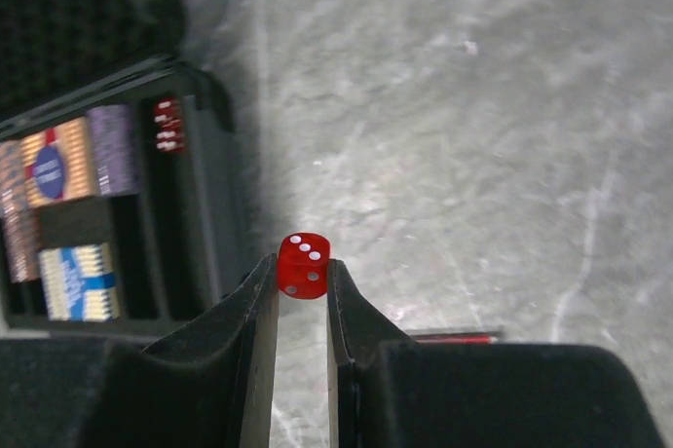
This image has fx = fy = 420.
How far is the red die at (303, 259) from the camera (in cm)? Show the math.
Real span: about 2.2 cm
Endpoints: (300, 298), (306, 232)
Span in the image = sqrt((306 - 300)^2 + (298 - 232)^2) = 66 px
Distance from the camera = focal length * real span / span in the image = 420 * 2.2 / 66 = 14.0 cm
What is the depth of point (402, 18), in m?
0.27
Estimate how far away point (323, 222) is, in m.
0.33
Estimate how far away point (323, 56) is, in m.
0.30
